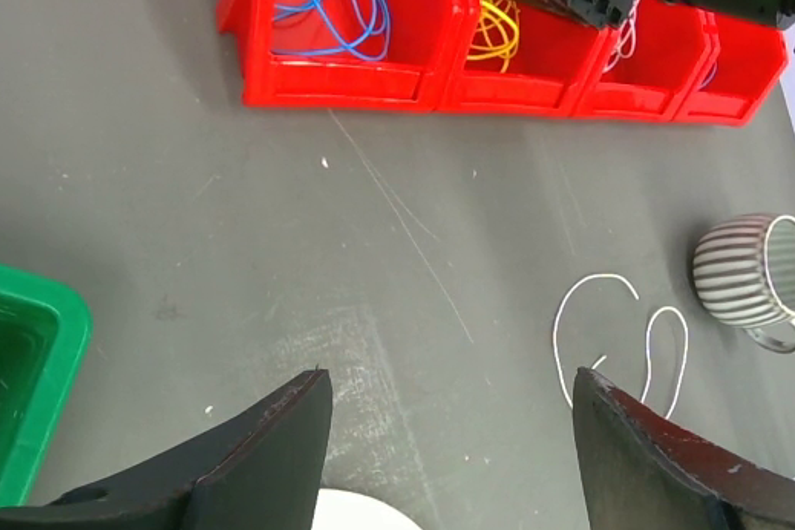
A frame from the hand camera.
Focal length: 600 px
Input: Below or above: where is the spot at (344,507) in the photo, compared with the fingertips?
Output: The spot at (344,507) appears below the fingertips in the photo.
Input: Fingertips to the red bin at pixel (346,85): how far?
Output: Around 24.1 cm to the red bin at pixel (346,85).
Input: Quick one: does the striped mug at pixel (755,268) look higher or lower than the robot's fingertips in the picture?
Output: The striped mug at pixel (755,268) is higher in the picture.
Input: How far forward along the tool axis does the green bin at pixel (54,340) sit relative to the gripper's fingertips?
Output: 5.5 cm ahead.
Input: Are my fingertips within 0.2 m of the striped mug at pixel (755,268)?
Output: nope
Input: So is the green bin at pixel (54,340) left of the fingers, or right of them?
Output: Left, judging by the image.
